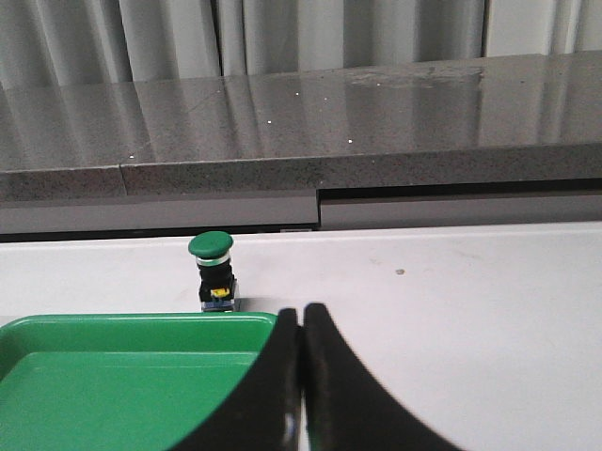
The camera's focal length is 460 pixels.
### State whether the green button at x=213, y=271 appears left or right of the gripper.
left

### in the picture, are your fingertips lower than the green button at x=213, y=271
yes

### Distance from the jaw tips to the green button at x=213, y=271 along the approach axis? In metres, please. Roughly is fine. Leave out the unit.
0.25

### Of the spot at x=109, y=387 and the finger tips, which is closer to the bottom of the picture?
the spot at x=109, y=387

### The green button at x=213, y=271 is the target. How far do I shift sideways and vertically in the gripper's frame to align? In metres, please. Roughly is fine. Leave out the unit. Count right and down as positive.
[-0.08, 0.11]

